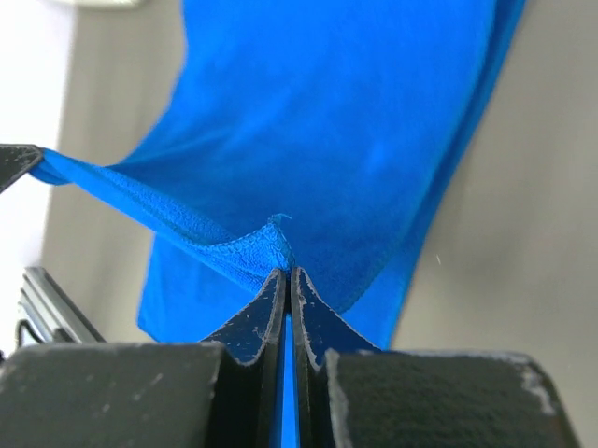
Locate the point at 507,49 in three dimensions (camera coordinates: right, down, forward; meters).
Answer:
(0.111, -0.094, 0.192)

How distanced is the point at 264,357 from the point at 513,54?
20.7cm

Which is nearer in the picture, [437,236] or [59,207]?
[437,236]

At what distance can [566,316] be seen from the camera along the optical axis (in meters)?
0.173

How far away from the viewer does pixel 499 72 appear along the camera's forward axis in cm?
19.4

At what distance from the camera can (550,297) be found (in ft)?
0.582

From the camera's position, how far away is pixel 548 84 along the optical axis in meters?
0.180

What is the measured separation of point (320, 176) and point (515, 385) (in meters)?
0.258

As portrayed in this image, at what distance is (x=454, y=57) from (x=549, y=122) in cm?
6.4

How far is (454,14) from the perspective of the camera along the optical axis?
20.7cm

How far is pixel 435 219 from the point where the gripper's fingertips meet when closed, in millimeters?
108

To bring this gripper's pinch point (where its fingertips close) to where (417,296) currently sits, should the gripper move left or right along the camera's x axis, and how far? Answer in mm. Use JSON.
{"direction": "right", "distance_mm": 75}

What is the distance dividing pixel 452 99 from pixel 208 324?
0.890ft

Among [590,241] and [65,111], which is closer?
[590,241]

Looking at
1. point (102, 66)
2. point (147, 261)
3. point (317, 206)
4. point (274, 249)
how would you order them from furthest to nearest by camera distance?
point (102, 66) > point (147, 261) > point (317, 206) > point (274, 249)

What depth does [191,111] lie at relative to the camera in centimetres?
37.4

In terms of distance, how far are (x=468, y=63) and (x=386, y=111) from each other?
5.5 cm

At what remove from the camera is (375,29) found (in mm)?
240

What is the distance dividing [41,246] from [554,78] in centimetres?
76.9

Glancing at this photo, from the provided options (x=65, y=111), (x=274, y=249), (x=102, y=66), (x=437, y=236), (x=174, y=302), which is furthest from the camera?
(x=65, y=111)

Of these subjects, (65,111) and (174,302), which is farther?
(65,111)

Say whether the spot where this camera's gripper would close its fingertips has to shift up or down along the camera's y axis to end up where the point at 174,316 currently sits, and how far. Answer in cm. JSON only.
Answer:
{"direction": "down", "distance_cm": 7.2}

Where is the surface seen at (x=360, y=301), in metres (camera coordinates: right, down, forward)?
(0.040, 0.049, 0.241)

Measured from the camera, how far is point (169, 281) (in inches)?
15.09

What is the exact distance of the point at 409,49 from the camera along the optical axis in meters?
0.225

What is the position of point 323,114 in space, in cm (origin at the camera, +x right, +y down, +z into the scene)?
(1.9, -8.7, 28.2)

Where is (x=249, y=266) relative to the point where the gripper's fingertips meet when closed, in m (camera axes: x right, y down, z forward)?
(-0.019, -0.002, 0.022)
